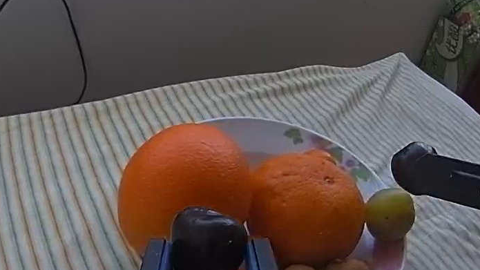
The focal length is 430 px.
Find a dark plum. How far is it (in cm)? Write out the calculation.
Location: (207, 246)
Endpoints: (171, 244), (246, 246)
Span in the image = sqrt((246 - 171)^2 + (246 - 244)^2) = 75 px
Physical span ≈ 2.1 cm
Distance from the camera = focal length * physical span / span in the image = 430 * 2.1 / 75 = 12.0 cm
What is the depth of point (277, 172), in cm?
23.7
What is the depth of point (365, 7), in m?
0.719
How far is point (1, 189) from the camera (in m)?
0.272
